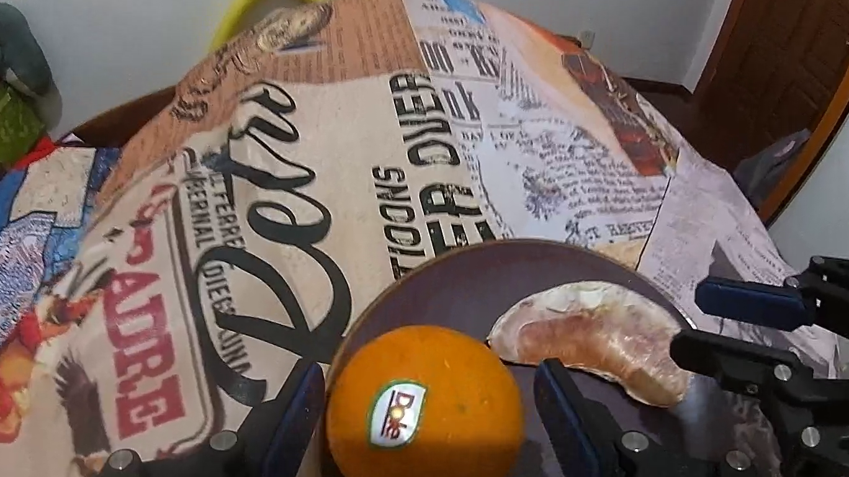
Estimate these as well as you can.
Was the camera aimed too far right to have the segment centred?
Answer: No.
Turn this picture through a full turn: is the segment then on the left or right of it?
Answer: Right.
